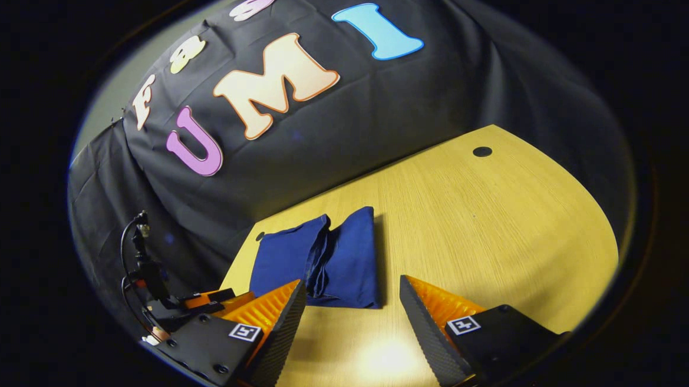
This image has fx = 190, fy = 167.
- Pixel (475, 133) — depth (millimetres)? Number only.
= 529
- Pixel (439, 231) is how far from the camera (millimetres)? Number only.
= 325
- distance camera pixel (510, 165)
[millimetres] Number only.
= 333
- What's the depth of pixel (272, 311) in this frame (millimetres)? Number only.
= 90
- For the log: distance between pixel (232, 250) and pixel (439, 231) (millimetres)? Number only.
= 1127
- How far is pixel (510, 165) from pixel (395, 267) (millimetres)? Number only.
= 404
